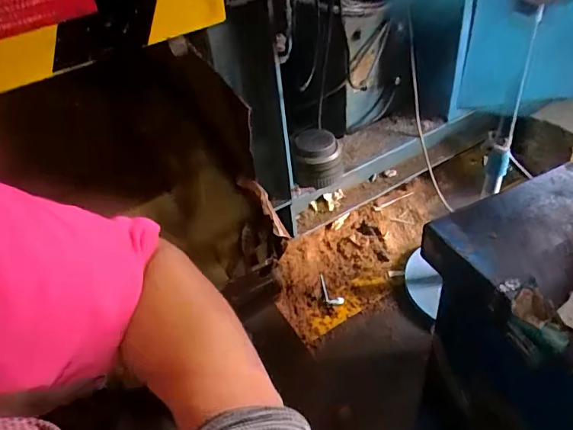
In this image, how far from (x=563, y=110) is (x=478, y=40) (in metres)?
0.370

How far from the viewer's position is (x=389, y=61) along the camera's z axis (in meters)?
1.356

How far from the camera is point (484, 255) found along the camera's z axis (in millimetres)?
484

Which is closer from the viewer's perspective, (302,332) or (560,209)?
(560,209)

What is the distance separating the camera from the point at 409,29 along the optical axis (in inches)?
51.08

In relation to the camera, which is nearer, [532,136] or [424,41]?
[424,41]

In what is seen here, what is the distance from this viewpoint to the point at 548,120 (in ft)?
4.619

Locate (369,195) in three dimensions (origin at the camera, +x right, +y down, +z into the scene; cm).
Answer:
(25.9, -6.1, 144.6)

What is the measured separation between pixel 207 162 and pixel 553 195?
651 millimetres

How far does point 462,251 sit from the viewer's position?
49.0 cm

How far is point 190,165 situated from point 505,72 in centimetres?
94.5

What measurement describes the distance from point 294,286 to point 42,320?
1.048 m

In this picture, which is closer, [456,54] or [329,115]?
[456,54]

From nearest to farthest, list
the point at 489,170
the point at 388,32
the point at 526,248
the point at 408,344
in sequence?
the point at 526,248 < the point at 489,170 < the point at 408,344 < the point at 388,32

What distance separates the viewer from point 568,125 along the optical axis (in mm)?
1397

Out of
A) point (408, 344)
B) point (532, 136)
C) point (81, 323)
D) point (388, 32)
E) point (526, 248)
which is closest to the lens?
point (81, 323)

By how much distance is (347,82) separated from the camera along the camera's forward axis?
1371 millimetres

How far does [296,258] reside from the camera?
1.317 m

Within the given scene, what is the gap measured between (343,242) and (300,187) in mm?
252

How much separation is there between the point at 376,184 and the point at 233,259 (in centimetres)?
64.6

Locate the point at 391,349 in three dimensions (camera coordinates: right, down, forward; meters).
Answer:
(0.269, 0.345, 1.184)

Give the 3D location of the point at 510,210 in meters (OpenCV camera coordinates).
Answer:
(0.253, -0.006, 0.522)

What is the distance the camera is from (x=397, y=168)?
1510 millimetres
